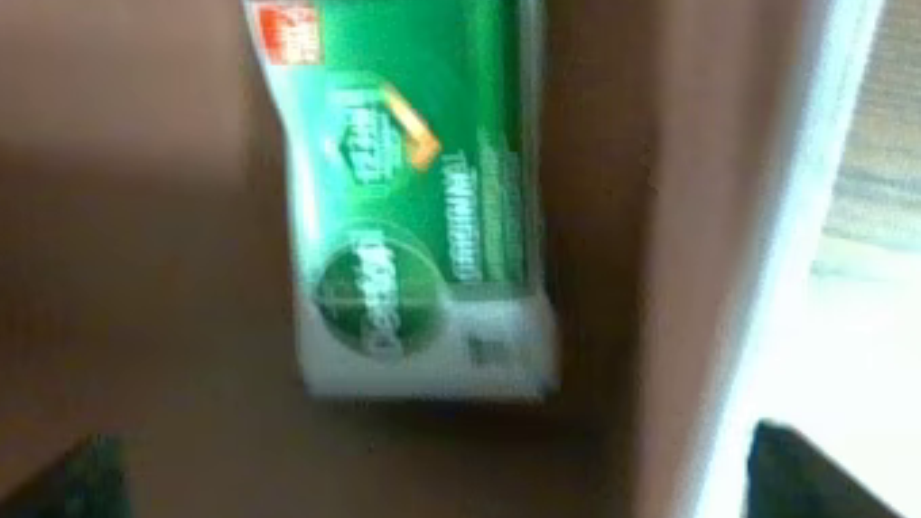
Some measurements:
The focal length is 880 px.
the green packet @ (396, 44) left/right from fingers:
0.2 centimetres to the left
Wrist-cam up/down from the gripper's centerline toward the green packet:
up
camera depth of the green packet:
16.5 centimetres
